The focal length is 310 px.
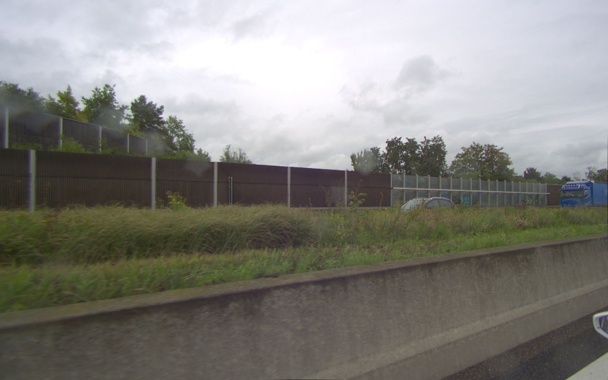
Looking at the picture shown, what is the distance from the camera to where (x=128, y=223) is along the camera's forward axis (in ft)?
10.4

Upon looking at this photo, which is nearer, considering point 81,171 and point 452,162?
point 81,171

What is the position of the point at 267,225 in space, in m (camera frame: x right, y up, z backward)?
(-0.47, -0.39, -3.76)

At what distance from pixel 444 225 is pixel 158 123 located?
52.0 m

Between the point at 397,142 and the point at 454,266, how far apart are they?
69411 mm

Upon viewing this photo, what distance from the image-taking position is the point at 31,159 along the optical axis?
1718cm

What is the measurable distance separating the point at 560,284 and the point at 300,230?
3396 mm

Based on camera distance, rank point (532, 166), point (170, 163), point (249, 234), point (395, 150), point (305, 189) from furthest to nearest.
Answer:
1. point (532, 166)
2. point (395, 150)
3. point (305, 189)
4. point (170, 163)
5. point (249, 234)

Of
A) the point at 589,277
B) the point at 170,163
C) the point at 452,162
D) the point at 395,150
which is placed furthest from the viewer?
the point at 395,150

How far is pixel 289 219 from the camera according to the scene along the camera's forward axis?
4.01 m

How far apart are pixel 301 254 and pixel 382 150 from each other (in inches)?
2630

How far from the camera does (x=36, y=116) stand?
28707 millimetres

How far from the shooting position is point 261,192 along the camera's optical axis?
24212 mm

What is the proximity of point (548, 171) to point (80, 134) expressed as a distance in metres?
91.9

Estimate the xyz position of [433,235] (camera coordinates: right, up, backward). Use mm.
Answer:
(2238, -728, -5474)

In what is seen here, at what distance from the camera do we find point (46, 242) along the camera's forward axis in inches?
110

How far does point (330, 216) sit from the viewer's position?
5.29 meters

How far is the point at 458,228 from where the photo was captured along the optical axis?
6.11 m

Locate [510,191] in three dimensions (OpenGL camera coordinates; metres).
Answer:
(29.08, 0.13, -44.42)

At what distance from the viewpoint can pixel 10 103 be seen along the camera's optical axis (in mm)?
27150

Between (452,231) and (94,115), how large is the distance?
44.6 metres

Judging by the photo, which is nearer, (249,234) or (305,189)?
(249,234)
